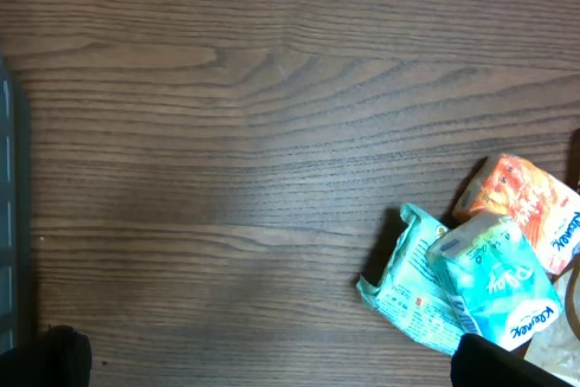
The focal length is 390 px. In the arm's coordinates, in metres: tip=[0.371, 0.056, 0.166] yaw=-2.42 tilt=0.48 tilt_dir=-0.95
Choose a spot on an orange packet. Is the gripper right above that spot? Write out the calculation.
Orange packet: pixel (515, 189)
Spot straight below the gripper: (254, 267)
Gap right in the picture ~ 0.171 m
Gap up in the picture ~ 0.053 m
Picture right, in the arm's axes = (cos(yaw), sin(yaw)) = (cos(-2.42), sin(-2.42)) = (-0.751, -0.661)
Picture up, in the arm's axes = (-sin(yaw), cos(yaw)) = (0.661, -0.751)
Move = gap right * picture right + gap up * picture up = 0.171 * (-0.751, -0.661) + 0.053 * (0.661, -0.751) = (-0.093, -0.153) m
New position = tip + move = (0.371, 0.056) + (-0.093, -0.153) = (0.278, -0.097) m
Distance to move = sqrt((-0.093)**2 + (-0.153)**2) = 0.179 m
Lined up (within 0.02 m)? 0.179 >= 0.02, so no
